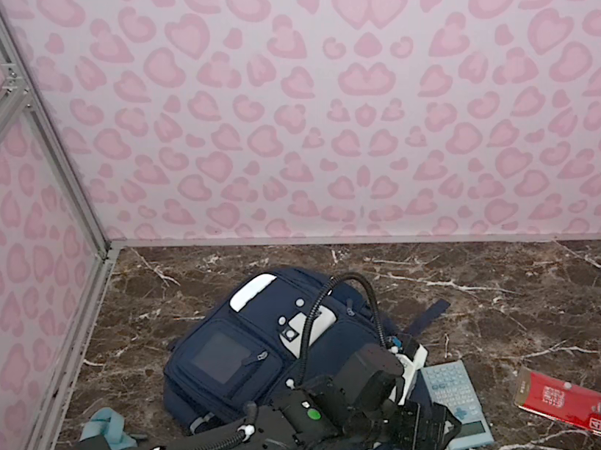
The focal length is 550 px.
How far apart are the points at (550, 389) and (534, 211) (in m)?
0.426
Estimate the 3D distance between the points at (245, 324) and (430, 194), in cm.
48.9
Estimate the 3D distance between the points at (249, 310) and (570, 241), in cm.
73.9
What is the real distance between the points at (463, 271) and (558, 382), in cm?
30.3
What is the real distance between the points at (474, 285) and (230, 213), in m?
0.550
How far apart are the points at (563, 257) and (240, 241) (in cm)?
71.9
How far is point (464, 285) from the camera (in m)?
1.159
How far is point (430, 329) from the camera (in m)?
1.078
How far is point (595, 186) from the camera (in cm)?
116.6
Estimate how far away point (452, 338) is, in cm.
106.5
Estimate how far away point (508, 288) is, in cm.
114.4
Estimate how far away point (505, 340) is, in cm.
105.8
